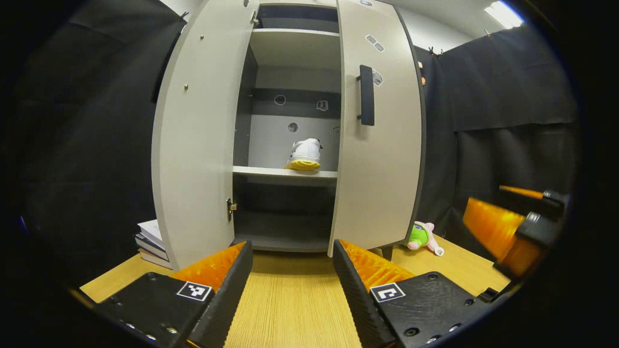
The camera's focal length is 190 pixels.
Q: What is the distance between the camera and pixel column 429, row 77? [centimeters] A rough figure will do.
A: 101 centimeters
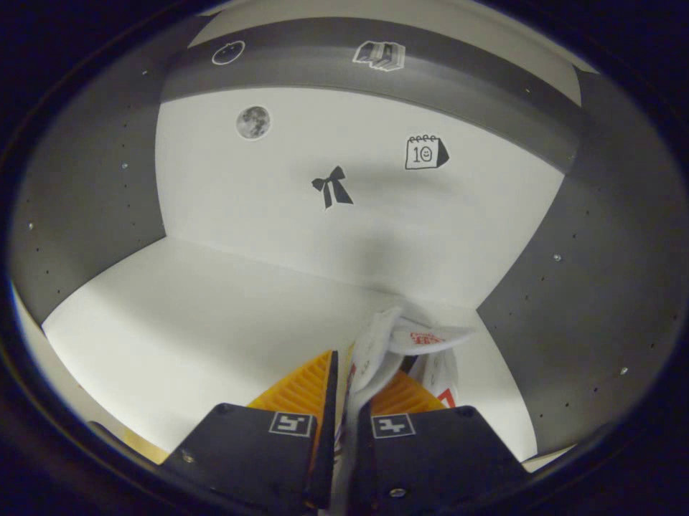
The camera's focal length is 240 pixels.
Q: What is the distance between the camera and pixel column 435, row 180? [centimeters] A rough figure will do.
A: 20 centimeters
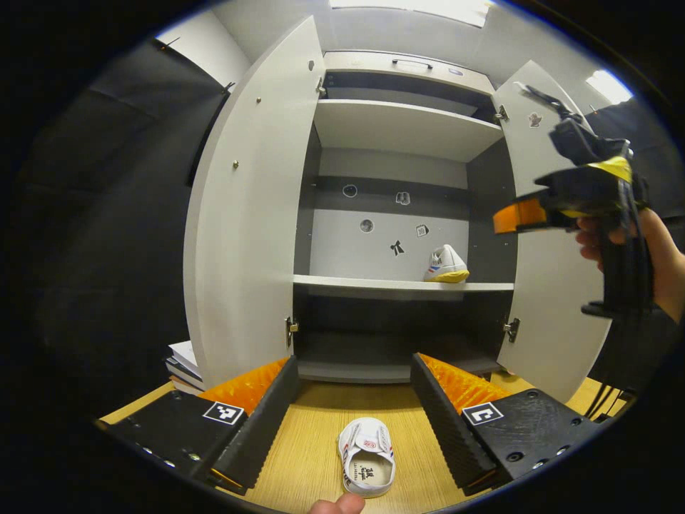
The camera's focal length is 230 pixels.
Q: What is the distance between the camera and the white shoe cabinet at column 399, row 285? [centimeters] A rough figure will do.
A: 41 centimeters
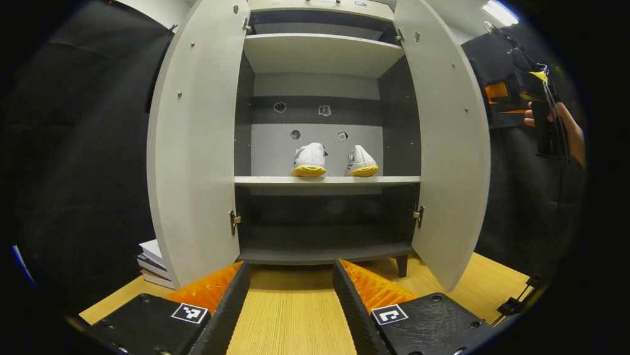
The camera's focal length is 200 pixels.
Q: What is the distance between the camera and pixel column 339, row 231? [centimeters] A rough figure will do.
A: 71 centimeters
